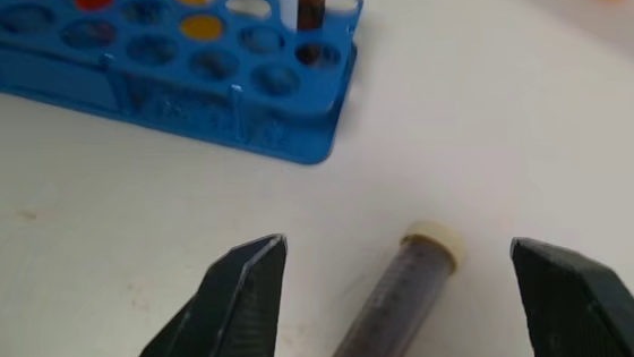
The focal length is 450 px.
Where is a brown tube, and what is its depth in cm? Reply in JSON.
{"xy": [385, 329], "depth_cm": 19.9}
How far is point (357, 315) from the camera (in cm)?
21.7
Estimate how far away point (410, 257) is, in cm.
22.3
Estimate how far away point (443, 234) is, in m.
0.24
